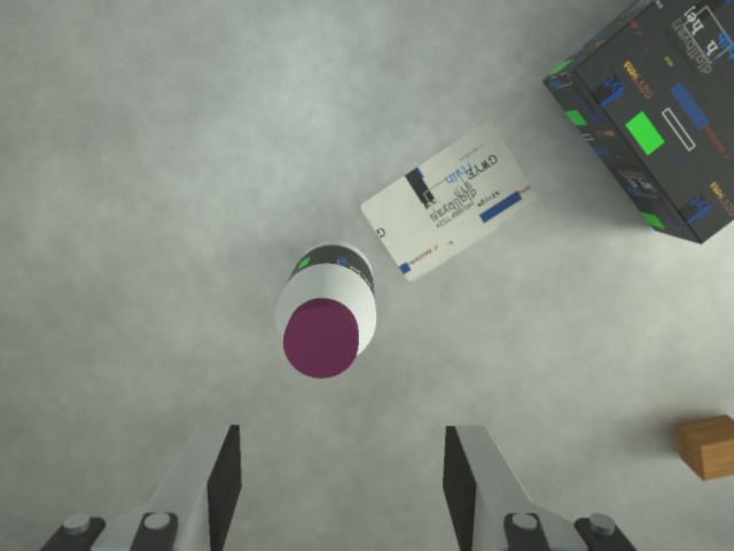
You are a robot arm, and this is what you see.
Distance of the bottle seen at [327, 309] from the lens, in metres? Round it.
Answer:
0.22 m
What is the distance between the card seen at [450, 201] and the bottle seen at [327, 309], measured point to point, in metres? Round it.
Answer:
0.13 m
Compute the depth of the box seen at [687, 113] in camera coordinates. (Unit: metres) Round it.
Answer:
0.27 m
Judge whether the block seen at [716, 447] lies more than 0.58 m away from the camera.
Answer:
no
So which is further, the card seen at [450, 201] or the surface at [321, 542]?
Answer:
the surface at [321, 542]
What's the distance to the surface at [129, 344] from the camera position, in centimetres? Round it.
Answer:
34 cm
